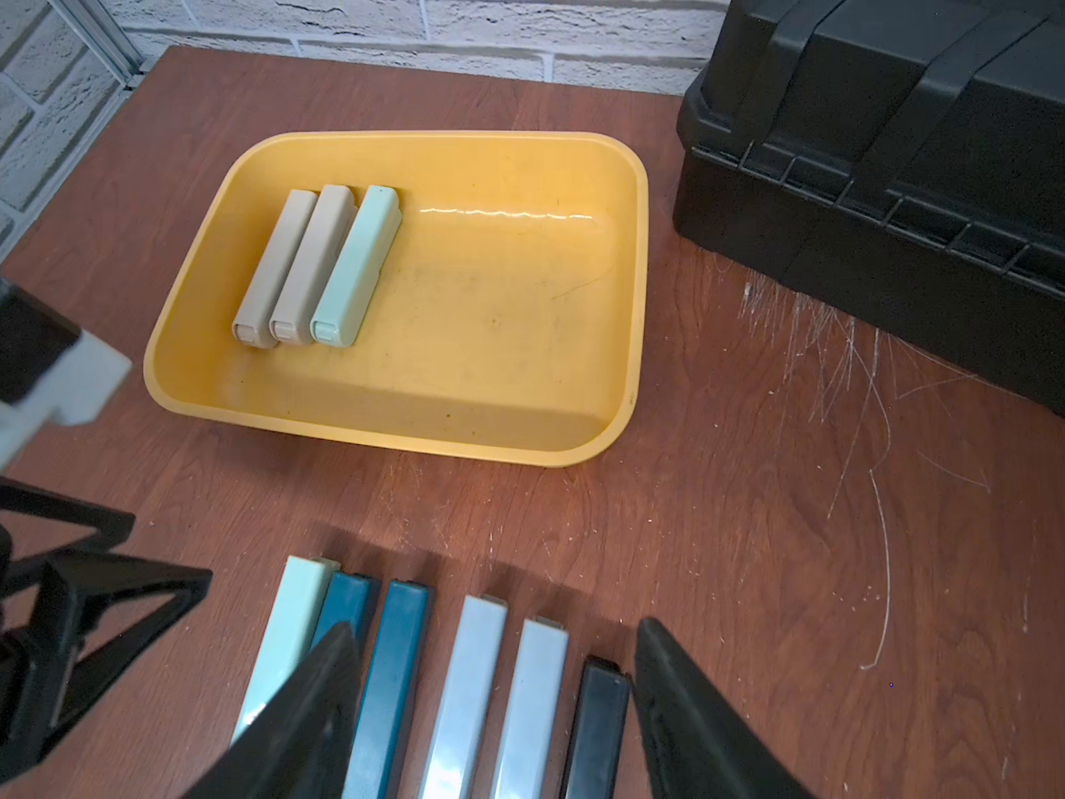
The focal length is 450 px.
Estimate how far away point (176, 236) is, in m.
0.459
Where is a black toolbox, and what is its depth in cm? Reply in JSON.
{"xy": [922, 148], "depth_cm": 22.6}
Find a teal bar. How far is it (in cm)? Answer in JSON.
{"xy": [354, 278], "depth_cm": 36.9}
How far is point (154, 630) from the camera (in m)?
0.202
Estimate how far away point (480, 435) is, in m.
0.343
